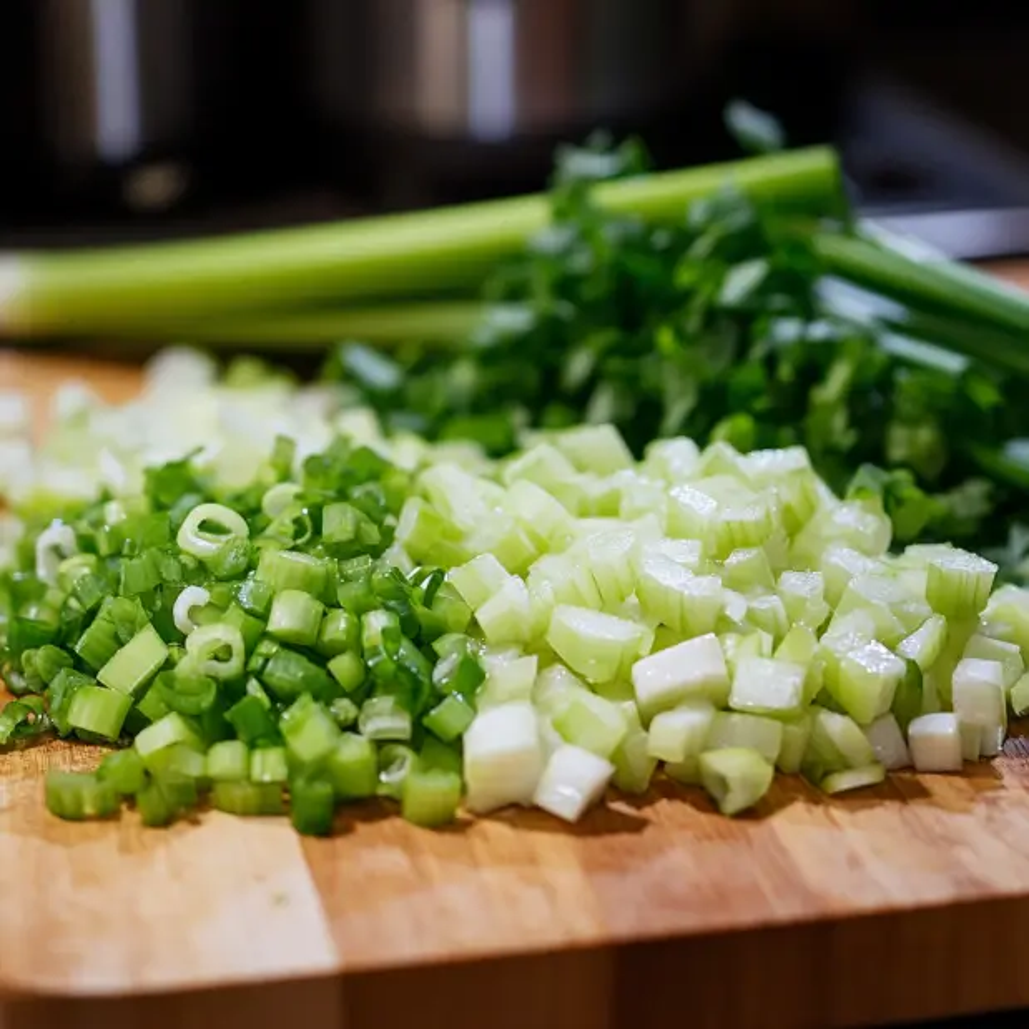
**Question:** In this picture, how far from the camera is the chopped green onion seen at <80, 797> (cm)? Just the number.
**Answer:** 26.4

**Question:** In this picture, how far from the camera is the diced celery piece seen at <502, 757> (cm)? Just the number.
**Answer:** 26.3

**Question:** In this picture, how far from the camera is point <609, 612> (cm)? Just the number.
**Answer:** 28.1

**Question:** In this picture, how far from the camera is point <968, 366> (cm)? Just the number.
**Answer:** 33.1

**Question:** In this picture, how far from the camera is point <251, 546> (cm)? Just the number.
**Answer:** 28.7

**Question:** In this picture, how far from the camera is point <338, 690> (cm)? Just the number.
**Answer:** 27.1

